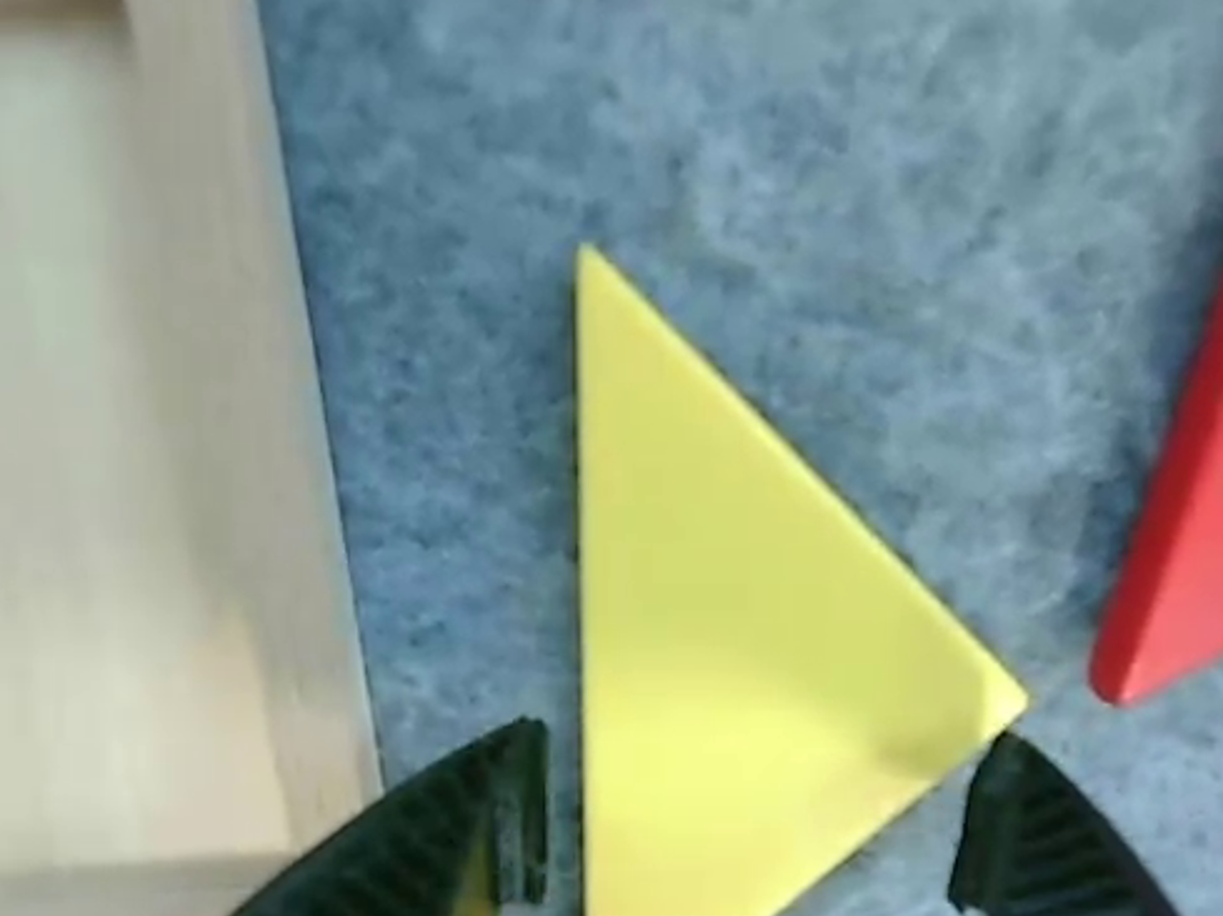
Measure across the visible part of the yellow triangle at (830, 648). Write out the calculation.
Real size ≈ 4.4 cm
Edge pixels: (584, 652), (982, 646)
Size in the image = √((982 - 584)² + (652 - 646)²) = 398 px
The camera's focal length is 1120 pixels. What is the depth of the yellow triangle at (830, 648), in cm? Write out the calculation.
Distance = focal length × real size / size in the image = 1120 × 4.4 / 398 = 12.4 cm
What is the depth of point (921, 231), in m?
0.121
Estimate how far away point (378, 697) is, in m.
0.137
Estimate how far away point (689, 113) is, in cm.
11.9
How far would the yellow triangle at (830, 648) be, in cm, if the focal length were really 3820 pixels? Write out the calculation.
Distance = focal length × real size / size in the image = 3820 × 4.4 / 398 = 42.2 cm
